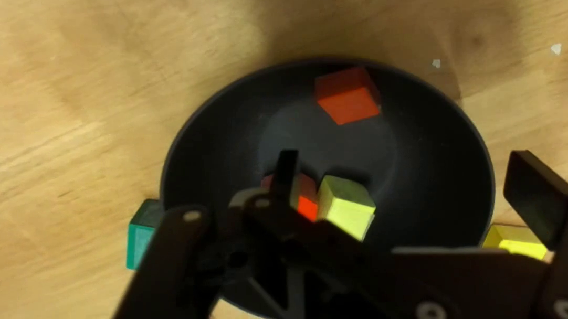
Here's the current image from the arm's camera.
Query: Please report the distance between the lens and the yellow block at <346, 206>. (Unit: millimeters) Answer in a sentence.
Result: The yellow block at <346, 206> appears at a camera distance of 232 mm.
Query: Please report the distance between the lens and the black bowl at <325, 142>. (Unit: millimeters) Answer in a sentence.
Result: The black bowl at <325, 142> appears at a camera distance of 252 mm.
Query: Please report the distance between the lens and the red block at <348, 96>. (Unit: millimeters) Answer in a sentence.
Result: The red block at <348, 96> appears at a camera distance of 201 mm.
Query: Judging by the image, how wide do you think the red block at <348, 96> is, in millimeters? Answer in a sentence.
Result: The width across the red block at <348, 96> works out to 32 mm.
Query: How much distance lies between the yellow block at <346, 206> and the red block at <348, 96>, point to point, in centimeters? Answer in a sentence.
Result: In the real scene, the yellow block at <346, 206> and the red block at <348, 96> are separated by 7.0 cm, point to point.
